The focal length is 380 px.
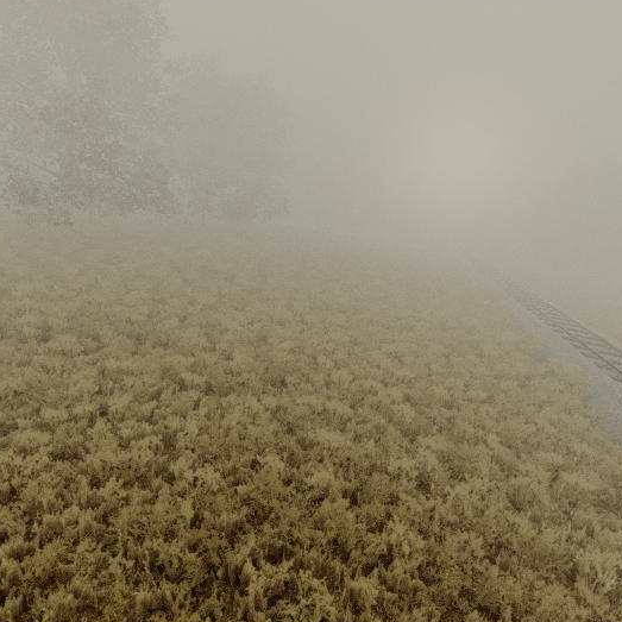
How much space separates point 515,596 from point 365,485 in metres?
2.49

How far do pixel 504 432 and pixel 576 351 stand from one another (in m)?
9.56

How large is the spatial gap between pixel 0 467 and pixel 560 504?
942 cm

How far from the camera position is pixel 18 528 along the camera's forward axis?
5.13 meters

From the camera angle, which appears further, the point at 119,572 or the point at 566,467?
the point at 566,467

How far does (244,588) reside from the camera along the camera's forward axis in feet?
16.9

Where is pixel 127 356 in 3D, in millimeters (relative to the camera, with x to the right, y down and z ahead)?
(-4918, 1182, 10317)

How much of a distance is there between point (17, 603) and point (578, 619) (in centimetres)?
699

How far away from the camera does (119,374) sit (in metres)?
9.49

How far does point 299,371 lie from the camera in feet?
34.8

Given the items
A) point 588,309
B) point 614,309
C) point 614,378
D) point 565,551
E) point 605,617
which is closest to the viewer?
point 605,617

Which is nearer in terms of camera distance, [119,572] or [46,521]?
[119,572]

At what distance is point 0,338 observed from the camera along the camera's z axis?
10.4 metres

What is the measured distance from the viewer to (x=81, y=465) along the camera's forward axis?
256 inches

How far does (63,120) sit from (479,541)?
2463 centimetres

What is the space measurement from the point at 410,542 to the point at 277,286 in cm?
1409

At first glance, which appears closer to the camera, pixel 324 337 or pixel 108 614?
pixel 108 614

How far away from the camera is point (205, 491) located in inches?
247

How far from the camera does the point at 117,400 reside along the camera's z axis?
8201 mm

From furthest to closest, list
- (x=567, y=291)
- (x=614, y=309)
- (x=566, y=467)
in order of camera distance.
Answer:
(x=567, y=291), (x=614, y=309), (x=566, y=467)
